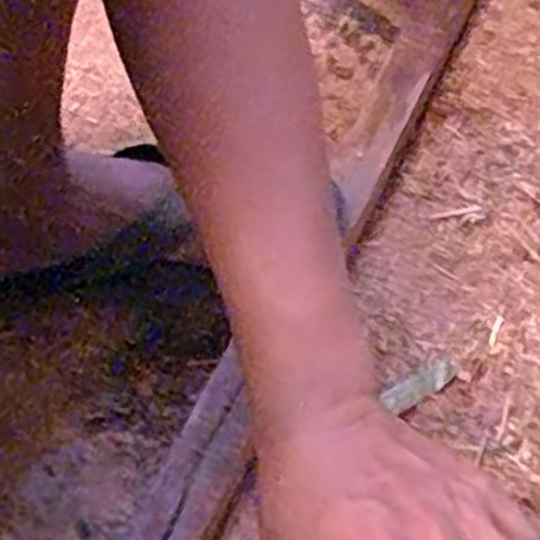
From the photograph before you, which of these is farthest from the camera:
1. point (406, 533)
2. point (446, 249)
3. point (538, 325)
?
point (446, 249)

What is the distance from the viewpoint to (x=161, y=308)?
57.6 centimetres

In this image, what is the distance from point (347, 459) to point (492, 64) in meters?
0.429

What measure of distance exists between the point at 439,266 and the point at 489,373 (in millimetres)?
86

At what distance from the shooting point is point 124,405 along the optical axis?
0.565 m

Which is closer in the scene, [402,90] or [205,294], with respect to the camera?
[205,294]

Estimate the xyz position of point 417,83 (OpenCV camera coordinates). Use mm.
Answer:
(116, -148, 658)

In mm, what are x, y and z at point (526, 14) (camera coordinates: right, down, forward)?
(216, -215, 683)

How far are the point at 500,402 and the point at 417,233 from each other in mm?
137

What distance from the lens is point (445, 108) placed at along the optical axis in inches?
25.35

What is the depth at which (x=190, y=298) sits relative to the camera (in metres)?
0.574

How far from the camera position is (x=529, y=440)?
19.90 inches

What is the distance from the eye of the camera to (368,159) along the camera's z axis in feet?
2.001

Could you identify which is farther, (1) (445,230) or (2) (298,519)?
(1) (445,230)

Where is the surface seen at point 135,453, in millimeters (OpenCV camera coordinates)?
(-79, 109, 555)

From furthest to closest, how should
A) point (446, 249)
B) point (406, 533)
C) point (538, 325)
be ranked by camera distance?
point (446, 249) → point (538, 325) → point (406, 533)

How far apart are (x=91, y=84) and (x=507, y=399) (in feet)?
1.367

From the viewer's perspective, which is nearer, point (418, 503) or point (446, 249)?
point (418, 503)

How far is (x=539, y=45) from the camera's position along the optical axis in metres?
0.655

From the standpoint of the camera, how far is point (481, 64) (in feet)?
2.179

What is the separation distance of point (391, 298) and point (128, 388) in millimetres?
178

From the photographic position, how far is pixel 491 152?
2.015 ft

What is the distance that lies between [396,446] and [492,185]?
300 millimetres
